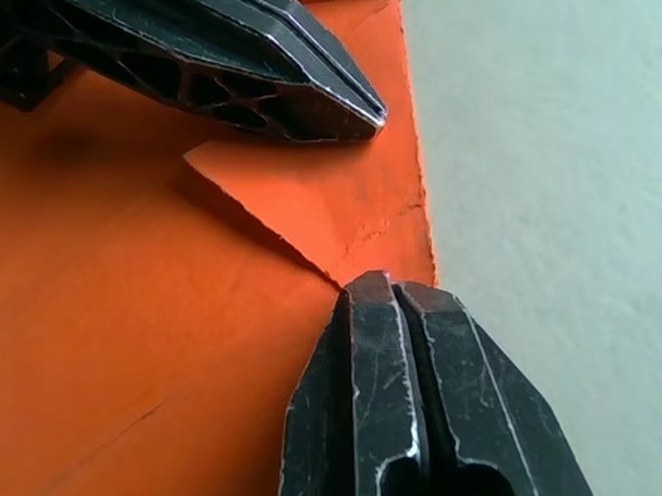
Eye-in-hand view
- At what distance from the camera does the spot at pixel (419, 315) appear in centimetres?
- About 7.7cm
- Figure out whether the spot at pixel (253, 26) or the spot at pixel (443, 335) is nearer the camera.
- The spot at pixel (443, 335)
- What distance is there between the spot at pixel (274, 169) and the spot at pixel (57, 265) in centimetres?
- About 4.7cm
